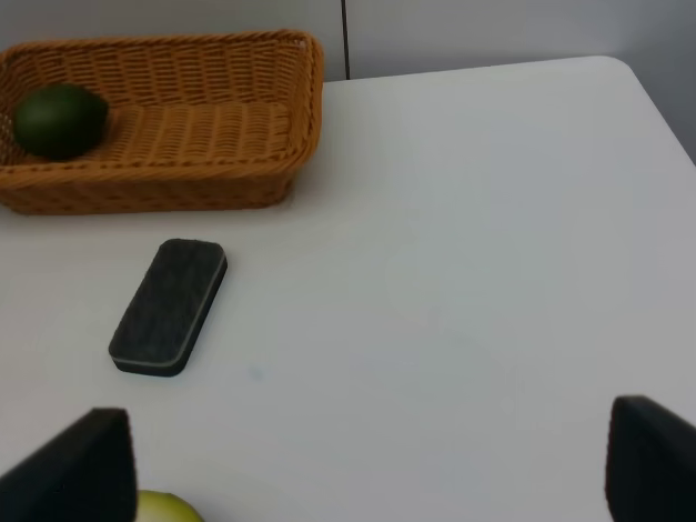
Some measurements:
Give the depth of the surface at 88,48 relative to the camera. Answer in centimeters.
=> approximately 64.6 centimeters
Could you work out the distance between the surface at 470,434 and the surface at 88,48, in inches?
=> approximately 19.7 inches
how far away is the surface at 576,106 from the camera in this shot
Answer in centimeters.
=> approximately 63.9 centimeters
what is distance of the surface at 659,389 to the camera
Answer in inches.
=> approximately 16.7 inches
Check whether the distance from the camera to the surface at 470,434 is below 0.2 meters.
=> nope
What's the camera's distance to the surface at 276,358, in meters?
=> approximately 0.454 meters
